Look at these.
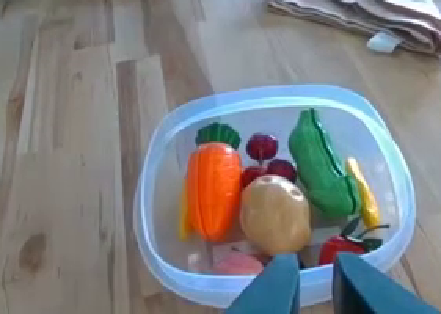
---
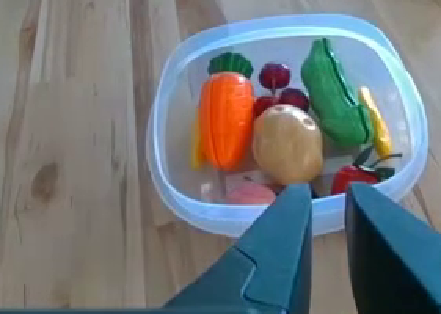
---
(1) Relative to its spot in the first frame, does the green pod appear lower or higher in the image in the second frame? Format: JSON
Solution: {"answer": "higher"}
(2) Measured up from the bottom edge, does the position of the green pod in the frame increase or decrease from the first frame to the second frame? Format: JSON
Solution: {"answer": "increase"}
